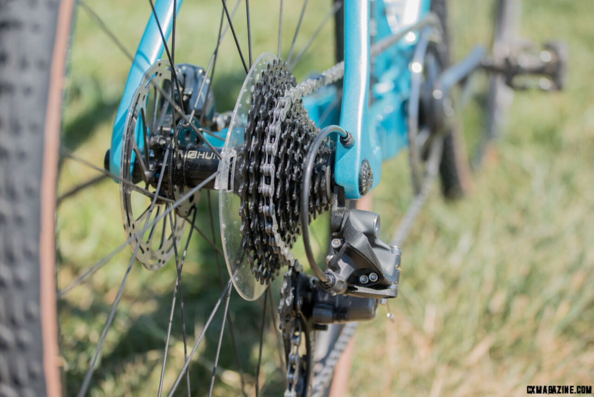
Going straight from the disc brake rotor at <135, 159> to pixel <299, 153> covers 12.5 centimeters.
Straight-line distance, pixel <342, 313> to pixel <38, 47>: 31.2 centimeters.
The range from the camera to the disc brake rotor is 59.3 centimeters.
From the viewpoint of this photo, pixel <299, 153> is 56.9 centimeters away.
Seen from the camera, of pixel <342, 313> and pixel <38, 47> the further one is pixel <342, 313>.
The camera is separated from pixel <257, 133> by 53.9 centimeters.
